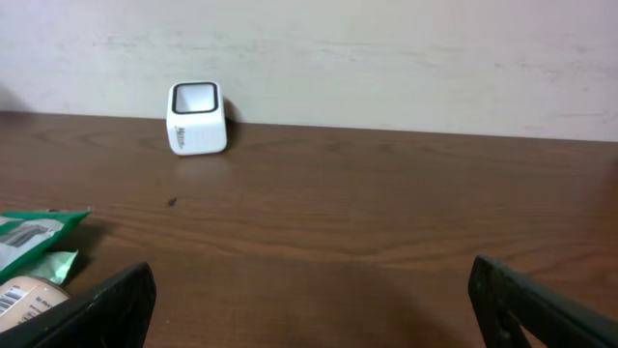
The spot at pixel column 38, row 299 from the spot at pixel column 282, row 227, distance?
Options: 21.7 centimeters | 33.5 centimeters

21.7 centimeters

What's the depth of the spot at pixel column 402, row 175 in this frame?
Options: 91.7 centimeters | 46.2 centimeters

46.2 centimeters

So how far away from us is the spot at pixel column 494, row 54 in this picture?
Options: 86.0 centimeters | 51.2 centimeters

51.2 centimeters

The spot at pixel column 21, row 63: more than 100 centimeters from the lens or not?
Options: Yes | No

No

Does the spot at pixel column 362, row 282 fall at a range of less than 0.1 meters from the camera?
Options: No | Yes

No

